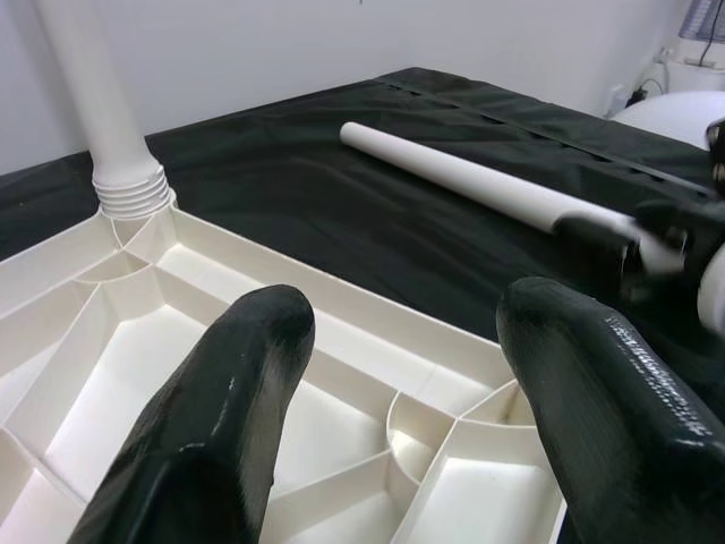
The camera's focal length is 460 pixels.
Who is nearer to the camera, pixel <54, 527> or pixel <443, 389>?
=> pixel <54, 527>
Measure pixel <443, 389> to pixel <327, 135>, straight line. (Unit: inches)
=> 14.2
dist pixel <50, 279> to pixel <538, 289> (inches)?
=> 12.2
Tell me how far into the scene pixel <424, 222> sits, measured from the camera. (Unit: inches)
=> 14.9
